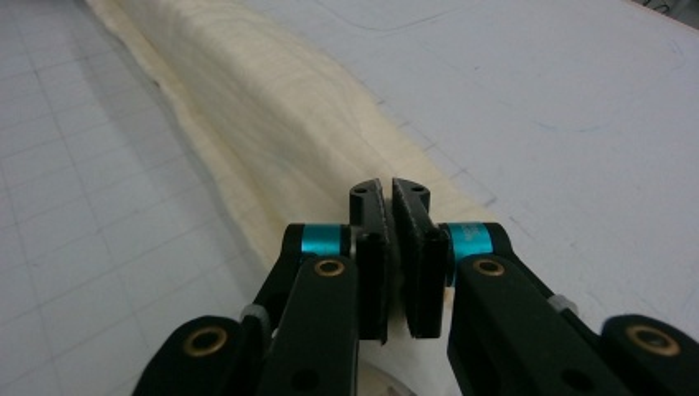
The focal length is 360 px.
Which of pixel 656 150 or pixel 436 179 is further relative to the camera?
pixel 656 150

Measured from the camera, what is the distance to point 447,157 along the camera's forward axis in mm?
173

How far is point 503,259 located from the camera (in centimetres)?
7.2

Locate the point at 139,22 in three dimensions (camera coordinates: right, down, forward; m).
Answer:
(-0.120, -0.100, 0.204)

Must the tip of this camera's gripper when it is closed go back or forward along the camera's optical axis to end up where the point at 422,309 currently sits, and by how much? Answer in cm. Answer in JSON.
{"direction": "back", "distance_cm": 3.4}

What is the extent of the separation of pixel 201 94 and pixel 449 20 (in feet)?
0.598

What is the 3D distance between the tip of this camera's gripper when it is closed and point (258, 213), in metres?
0.046

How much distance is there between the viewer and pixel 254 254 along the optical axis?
0.127m

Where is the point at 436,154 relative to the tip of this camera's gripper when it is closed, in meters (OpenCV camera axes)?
(0.033, -0.027, 0.062)

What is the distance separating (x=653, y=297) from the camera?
0.137 metres

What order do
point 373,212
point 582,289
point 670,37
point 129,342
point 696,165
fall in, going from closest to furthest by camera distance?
point 373,212, point 129,342, point 582,289, point 696,165, point 670,37

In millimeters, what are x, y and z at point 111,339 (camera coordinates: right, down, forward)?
(-75, 45, 113)

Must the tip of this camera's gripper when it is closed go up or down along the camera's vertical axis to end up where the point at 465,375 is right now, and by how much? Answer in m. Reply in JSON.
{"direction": "down", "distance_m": 0.028}

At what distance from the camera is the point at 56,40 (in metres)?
0.204

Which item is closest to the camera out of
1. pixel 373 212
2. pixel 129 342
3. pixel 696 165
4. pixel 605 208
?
pixel 373 212

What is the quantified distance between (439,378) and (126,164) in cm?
14.9

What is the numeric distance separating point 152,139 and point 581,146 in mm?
213

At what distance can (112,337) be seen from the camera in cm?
11.3

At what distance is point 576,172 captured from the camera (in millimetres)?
175

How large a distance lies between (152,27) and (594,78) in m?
0.265

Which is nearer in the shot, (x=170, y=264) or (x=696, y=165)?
(x=170, y=264)

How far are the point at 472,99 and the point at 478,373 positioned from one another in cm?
16.8

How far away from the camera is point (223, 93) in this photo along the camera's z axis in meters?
0.162

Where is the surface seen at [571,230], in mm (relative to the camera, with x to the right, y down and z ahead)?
(96, 14, 153)

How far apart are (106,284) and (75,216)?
0.035 m

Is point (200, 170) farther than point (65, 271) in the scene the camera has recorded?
Yes

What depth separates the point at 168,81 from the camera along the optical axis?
0.608 ft
